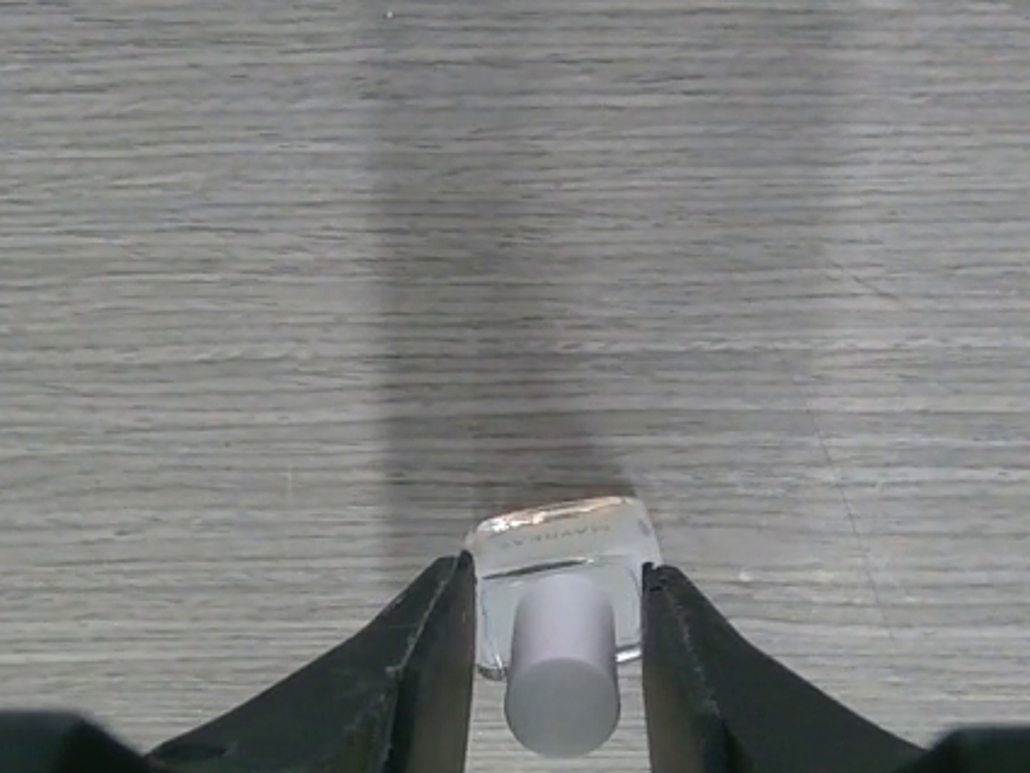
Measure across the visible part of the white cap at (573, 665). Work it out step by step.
True size ≈ 1.4 cm
Edge pixels: (510, 665), (614, 665)
Apparent size = 614 − 510 = 104 px
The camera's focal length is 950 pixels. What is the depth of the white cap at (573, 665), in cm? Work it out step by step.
Depth = focal length × true size / apparent size = 950 × 1.4 / 104 = 12.8 cm
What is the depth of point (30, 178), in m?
0.171
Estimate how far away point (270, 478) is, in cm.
18.4
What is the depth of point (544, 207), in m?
0.174
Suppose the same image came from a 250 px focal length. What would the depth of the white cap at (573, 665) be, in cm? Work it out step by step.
Depth = focal length × true size / apparent size = 250 × 1.4 / 104 = 3.4 cm
